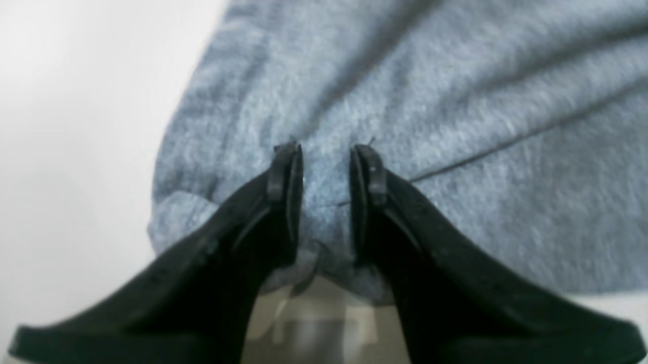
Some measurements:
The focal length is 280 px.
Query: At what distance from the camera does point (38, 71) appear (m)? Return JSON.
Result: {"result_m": 0.100}
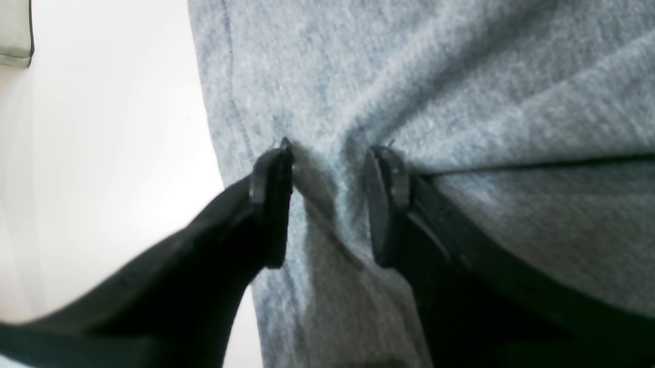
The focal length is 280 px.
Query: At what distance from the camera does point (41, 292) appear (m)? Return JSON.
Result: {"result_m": 0.199}
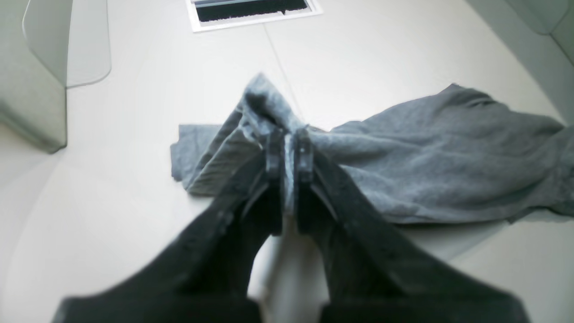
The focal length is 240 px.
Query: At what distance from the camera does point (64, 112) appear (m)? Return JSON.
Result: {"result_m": 0.337}
